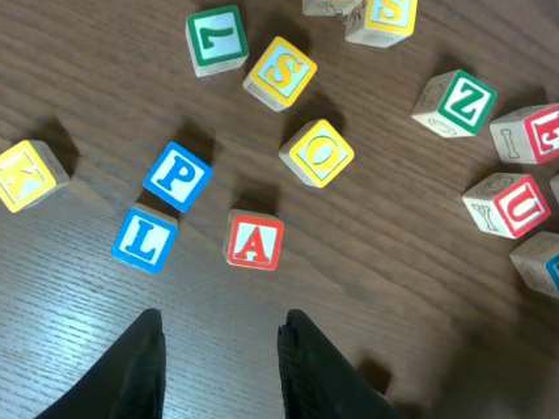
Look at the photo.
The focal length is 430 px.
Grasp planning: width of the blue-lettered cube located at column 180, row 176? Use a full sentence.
Edge to edge, the blue-lettered cube located at column 180, row 176 spans 3 cm.

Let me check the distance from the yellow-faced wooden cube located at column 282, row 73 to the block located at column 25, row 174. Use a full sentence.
Measured point to point, the yellow-faced wooden cube located at column 282, row 73 and the block located at column 25, row 174 are 15 cm apart.

